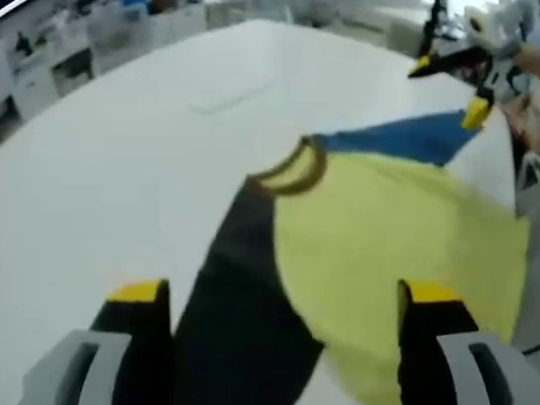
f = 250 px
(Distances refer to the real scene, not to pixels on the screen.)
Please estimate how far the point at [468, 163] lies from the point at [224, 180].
437 millimetres

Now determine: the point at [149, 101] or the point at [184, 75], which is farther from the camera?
the point at [184, 75]

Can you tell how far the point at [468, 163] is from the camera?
355 millimetres

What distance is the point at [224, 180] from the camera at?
342 millimetres

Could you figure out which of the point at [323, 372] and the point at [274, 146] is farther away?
the point at [274, 146]

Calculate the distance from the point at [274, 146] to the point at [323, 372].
319 millimetres

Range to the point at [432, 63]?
270 millimetres

